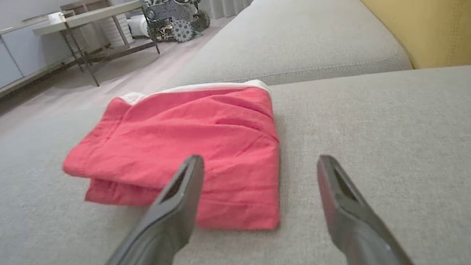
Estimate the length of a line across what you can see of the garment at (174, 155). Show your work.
True size ≈ 16.6 cm
Endpoints: (67, 155), (278, 155)
Size in pixels = 278 − 67 = 211 px
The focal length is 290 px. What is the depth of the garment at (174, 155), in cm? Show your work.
Distance = focal length × true size ÷ size in pixels = 290 × 16.6 ÷ 211 = 22.8 cm
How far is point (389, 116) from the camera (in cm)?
28.5
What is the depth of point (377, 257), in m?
0.068
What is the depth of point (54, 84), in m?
2.329
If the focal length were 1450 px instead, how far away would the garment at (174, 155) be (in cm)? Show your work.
Distance = focal length × true size ÷ size in pixels = 1450 × 16.6 ÷ 211 = 114.1 cm
